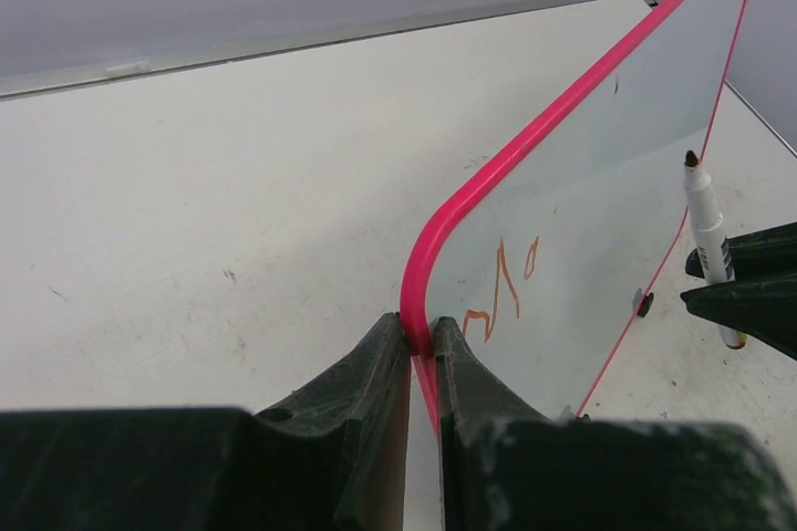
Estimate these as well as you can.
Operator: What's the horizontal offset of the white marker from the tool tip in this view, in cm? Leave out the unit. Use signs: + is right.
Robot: +8.8
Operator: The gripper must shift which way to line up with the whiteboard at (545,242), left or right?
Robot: right
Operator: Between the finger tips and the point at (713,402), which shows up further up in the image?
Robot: The finger tips.
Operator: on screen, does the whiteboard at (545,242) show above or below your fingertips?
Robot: Above.
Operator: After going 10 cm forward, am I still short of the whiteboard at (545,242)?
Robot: Nope.
